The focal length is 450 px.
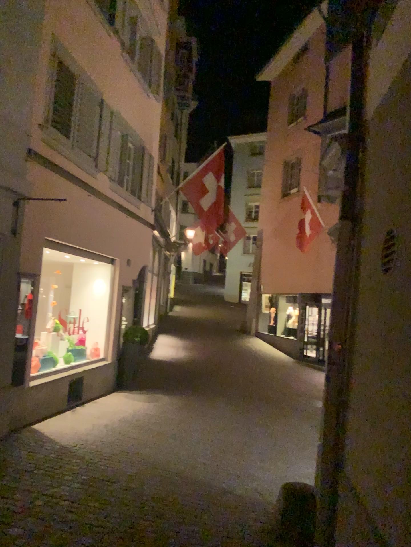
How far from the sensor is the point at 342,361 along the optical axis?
11.1 ft

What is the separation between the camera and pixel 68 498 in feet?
13.5

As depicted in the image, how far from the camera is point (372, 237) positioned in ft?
9.96

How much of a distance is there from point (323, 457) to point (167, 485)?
1969 mm

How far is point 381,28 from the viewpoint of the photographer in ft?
9.66

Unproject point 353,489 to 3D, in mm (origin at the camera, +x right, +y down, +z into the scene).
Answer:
(868, 1298, 2654)

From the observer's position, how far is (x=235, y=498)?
14.7ft

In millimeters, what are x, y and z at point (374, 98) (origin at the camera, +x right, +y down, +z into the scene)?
(1137, -1134, 3039)

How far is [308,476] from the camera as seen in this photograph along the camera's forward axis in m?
4.89

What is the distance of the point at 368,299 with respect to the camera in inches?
114

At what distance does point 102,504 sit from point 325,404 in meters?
2.23

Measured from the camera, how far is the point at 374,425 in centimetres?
251

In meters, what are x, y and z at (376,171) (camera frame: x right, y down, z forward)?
(1.18, -0.67, 3.12)

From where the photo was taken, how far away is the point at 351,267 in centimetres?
324
